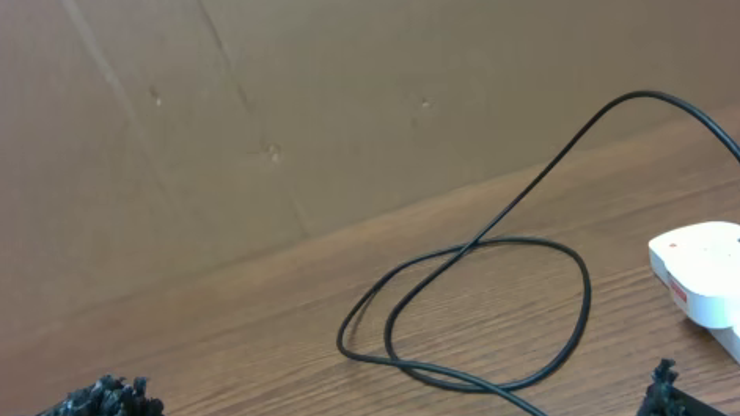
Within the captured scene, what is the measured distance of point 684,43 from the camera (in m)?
0.536

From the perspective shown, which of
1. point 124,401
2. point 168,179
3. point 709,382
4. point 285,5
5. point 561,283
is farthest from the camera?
point 168,179

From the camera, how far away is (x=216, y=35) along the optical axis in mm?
571

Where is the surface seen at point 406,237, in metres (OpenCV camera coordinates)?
(0.040, 0.033, 0.554)

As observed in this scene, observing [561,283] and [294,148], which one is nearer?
[561,283]

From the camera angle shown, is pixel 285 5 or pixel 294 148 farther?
pixel 294 148

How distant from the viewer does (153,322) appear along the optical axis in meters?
0.605

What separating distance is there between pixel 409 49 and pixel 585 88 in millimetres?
201

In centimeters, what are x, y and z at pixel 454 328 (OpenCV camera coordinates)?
(6.6, 9.3, 38.9)

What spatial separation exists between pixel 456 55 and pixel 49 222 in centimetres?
55.7

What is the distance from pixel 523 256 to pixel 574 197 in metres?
0.104

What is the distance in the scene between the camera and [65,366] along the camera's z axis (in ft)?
1.944

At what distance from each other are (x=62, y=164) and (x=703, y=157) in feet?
2.355

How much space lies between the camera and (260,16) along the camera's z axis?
0.560 m

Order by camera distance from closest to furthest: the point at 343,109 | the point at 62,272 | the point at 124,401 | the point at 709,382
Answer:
the point at 124,401
the point at 709,382
the point at 343,109
the point at 62,272

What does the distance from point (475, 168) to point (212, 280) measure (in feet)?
1.165

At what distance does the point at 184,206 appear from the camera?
25.84 inches

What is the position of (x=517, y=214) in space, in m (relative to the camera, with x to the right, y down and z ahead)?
(0.149, 0.007, 0.508)

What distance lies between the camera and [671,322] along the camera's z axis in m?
0.313

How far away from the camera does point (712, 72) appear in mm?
545

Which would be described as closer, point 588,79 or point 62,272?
point 588,79

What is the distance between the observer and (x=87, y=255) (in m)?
0.694

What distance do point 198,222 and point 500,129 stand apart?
0.393 meters
